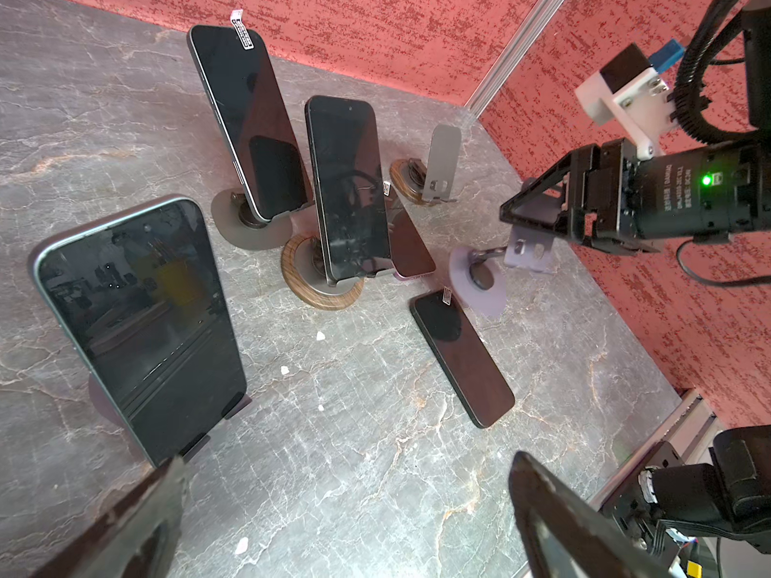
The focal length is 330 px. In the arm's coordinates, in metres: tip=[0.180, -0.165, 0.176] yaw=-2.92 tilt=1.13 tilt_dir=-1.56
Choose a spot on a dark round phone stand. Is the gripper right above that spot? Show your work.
Dark round phone stand: at (247, 233)
Where the gripper would land: (243, 511)
Error right in the picture ≈ -0.035 m
Error up in the picture ≈ 0.227 m
Picture right, in the arm's axes = (cos(yaw), sin(yaw)) = (cos(-2.92), sin(-2.92)) = (-0.976, -0.220)
Picture up, in the arm's axes = (-sin(yaw), cos(yaw)) = (0.220, -0.976)
Move = error right × picture right + error up × picture up = -0.035 × (-0.976, -0.220) + 0.227 × (0.220, -0.976) = (0.084, -0.214) m
Goal = tip + move = (0.180, -0.165) + (0.084, -0.214) = (0.264, -0.379) m
Distance to move = √(0.084² + (-0.214)²) = 0.230 m
Lined up (within 0.02 m)? 0.230 ≥ 0.02, so no
